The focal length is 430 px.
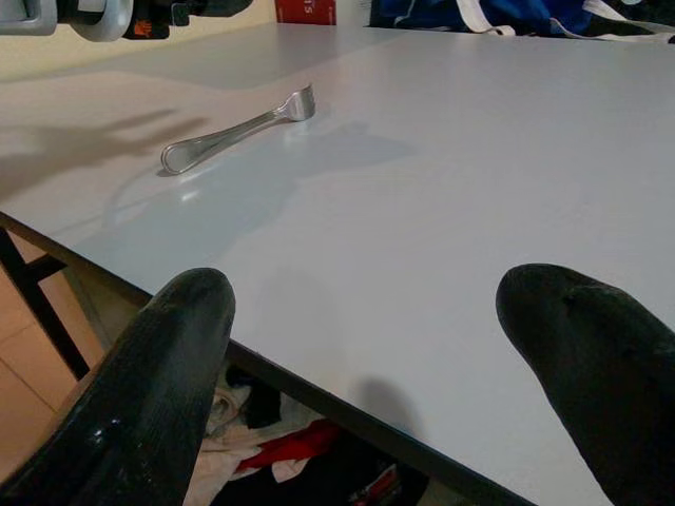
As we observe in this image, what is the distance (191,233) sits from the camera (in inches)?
9.69

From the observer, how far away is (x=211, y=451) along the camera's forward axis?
0.653m

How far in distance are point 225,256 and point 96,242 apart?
84 millimetres

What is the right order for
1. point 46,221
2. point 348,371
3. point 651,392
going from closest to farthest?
point 651,392, point 348,371, point 46,221

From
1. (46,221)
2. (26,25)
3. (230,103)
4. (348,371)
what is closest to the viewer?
(348,371)

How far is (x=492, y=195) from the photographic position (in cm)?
25.5

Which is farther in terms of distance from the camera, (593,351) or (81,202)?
(81,202)

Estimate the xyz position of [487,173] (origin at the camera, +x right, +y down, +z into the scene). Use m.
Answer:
(0.098, -0.050, 0.278)

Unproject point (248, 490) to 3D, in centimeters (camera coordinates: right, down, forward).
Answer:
(-13.5, 35.7, 62.6)

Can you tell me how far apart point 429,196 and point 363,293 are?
0.307 ft

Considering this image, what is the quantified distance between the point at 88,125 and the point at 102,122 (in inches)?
0.52

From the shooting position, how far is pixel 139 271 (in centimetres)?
22.1

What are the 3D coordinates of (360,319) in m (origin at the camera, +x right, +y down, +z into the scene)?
(0.009, 0.030, 0.183)

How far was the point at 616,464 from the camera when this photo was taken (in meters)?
0.070

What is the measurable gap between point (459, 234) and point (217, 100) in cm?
32.6

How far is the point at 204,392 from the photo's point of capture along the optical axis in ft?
0.270

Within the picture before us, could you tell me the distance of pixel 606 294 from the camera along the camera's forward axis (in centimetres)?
7.5

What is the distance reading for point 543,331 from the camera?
8.5 centimetres

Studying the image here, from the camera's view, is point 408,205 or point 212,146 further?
point 212,146

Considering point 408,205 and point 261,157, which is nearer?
point 408,205

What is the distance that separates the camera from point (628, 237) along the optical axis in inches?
8.34

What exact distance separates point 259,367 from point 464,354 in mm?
81

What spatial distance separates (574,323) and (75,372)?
859 mm
